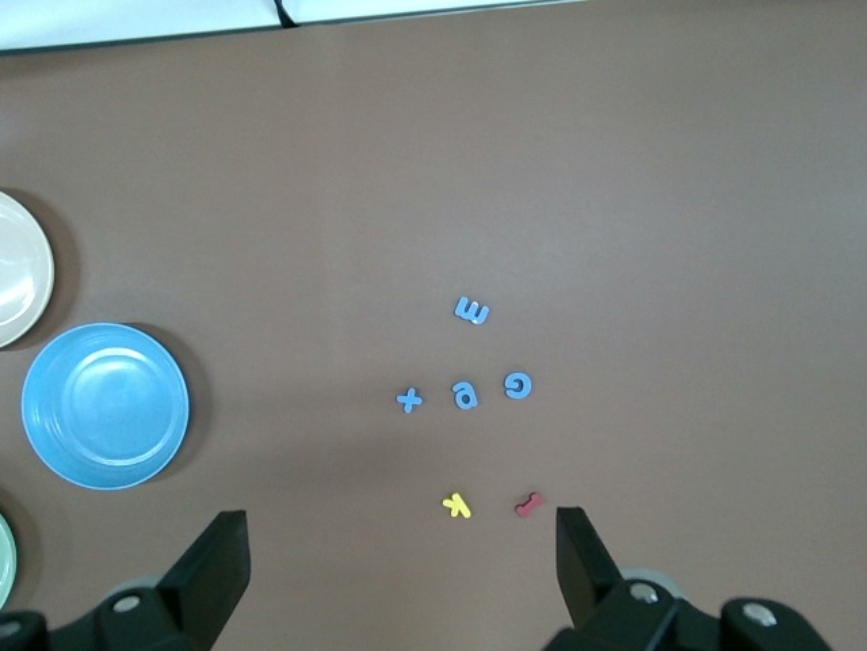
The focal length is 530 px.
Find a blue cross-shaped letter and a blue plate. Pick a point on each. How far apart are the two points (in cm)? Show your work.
Blue cross-shaped letter: at (411, 400), depth ≈ 63.0 cm
Blue plate: at (103, 399), depth ≈ 62.9 cm
Difference in the image plane ≈ 37.2 cm
Depth difference = 63.0 - 62.9 = 0.1 cm
Distance = √(difference in the image plane² + depth difference²) = √(37.2² + 0.1²) = 37.2 cm
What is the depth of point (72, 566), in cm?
64.3
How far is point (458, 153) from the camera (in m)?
0.622
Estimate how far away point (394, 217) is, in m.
0.626
